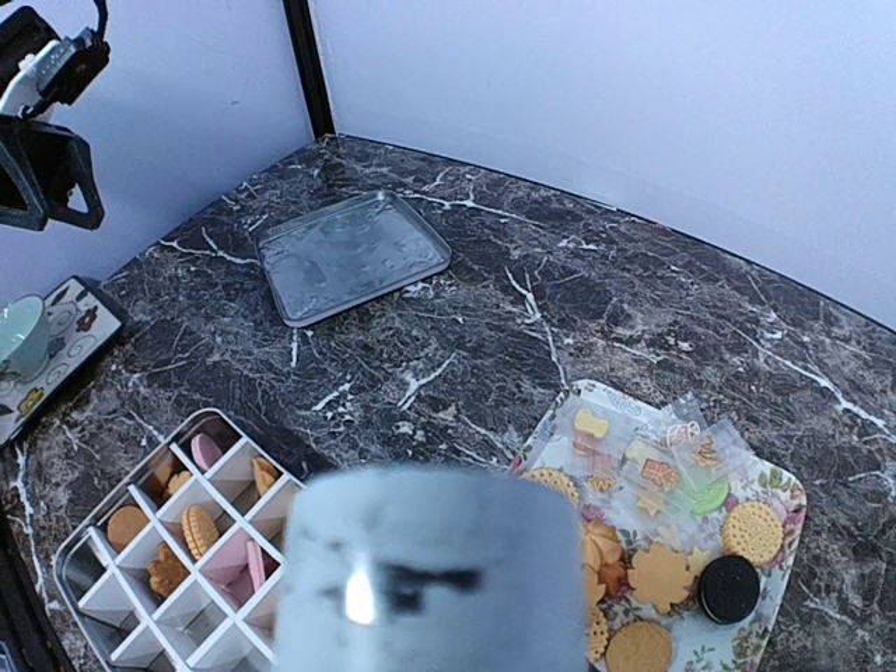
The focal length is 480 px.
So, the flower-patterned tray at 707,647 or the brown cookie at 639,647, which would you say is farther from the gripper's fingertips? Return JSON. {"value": "flower-patterned tray"}
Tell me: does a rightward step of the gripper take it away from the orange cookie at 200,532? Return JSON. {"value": true}
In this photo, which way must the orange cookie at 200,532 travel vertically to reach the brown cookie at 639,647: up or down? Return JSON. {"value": "down"}
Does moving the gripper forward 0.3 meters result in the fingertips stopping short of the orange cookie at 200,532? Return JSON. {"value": false}
